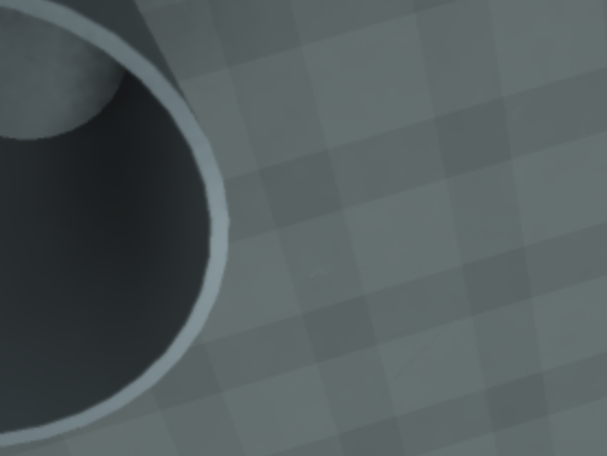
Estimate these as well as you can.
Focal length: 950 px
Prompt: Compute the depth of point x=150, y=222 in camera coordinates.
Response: 206 mm

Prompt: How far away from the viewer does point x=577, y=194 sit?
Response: 307 mm

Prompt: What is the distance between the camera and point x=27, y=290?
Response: 212 mm

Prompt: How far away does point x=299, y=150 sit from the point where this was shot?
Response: 283 mm

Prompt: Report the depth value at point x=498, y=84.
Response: 283 mm

